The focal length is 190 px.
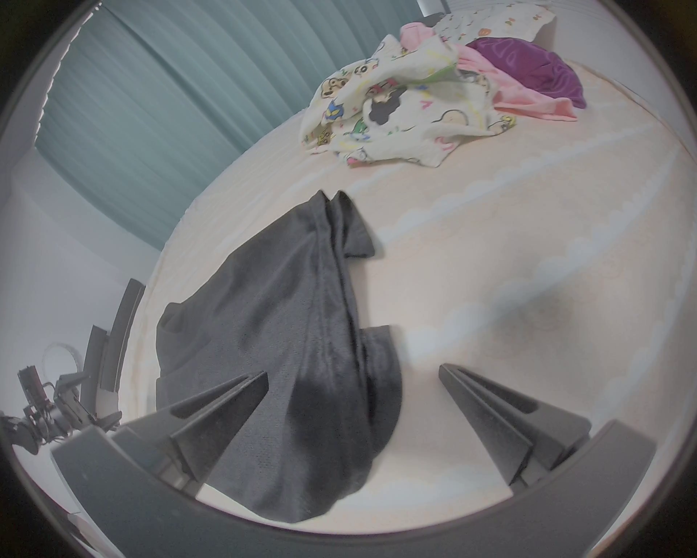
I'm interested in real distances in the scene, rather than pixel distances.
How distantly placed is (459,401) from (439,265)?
0.074 metres

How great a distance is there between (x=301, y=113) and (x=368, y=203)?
3.057ft

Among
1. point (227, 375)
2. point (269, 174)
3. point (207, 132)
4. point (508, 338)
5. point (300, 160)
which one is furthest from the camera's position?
point (207, 132)

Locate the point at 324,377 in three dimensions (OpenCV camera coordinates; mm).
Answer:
(-13, 55, 97)

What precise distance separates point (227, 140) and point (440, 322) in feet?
5.752

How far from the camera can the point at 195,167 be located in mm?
1165

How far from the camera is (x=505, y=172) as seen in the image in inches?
4.27

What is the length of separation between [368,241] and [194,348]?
0.220 metres

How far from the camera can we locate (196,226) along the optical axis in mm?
509

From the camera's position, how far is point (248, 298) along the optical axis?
0.156 meters

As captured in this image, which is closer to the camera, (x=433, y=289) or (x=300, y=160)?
(x=433, y=289)

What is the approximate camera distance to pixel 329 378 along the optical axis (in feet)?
0.313

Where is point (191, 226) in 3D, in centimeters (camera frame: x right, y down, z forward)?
(-59.0, -20.0, 57.0)

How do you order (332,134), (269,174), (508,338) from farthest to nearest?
(269,174)
(332,134)
(508,338)

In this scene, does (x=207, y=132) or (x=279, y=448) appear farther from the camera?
(x=207, y=132)

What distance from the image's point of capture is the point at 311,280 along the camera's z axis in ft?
0.445

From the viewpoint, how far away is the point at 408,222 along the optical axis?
0.131m

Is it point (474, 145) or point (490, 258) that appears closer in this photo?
point (490, 258)

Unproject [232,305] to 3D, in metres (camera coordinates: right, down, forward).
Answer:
(-0.111, 0.025, 0.163)

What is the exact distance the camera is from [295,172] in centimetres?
27.5

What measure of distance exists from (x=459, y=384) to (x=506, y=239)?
8.8 centimetres

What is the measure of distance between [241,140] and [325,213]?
5.236 ft

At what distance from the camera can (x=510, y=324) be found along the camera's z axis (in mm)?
75
